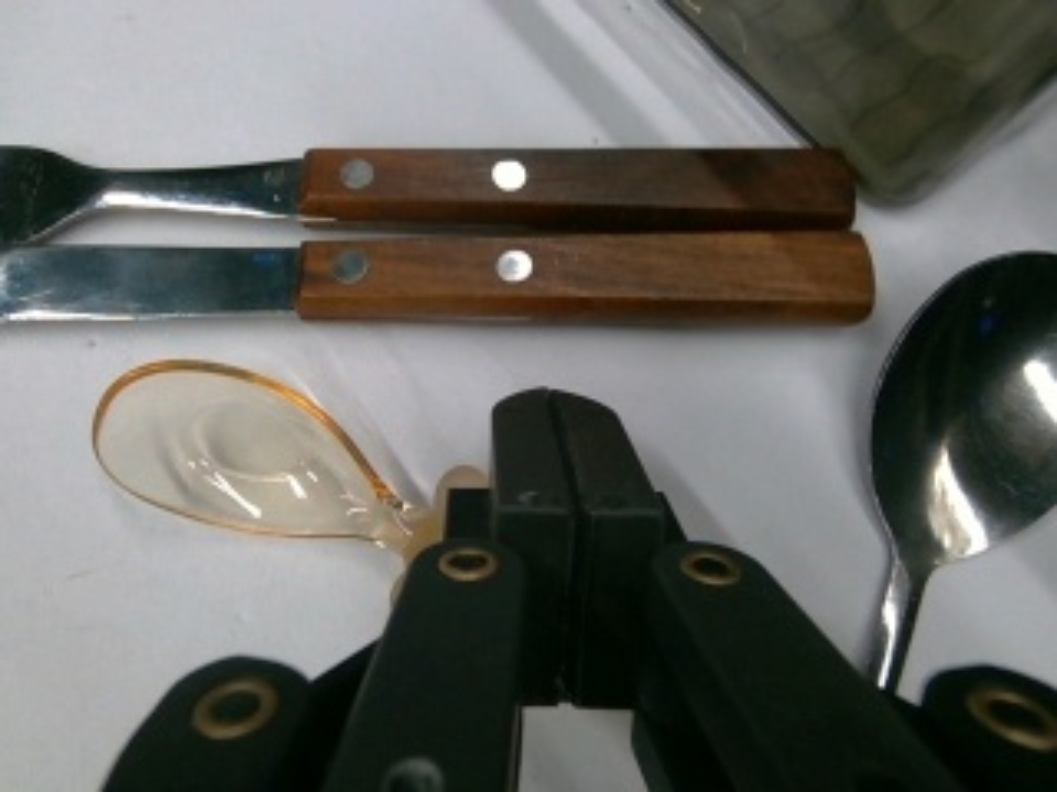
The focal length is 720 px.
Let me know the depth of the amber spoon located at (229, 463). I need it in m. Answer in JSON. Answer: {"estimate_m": 0.118}
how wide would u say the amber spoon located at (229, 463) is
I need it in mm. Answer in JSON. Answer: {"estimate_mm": 25}
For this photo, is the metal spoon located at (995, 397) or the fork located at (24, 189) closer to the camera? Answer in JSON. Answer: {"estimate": "metal spoon"}
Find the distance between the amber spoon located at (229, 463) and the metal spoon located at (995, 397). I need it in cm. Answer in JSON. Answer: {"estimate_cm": 12.0}
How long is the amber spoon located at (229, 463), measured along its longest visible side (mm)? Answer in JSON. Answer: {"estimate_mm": 53}
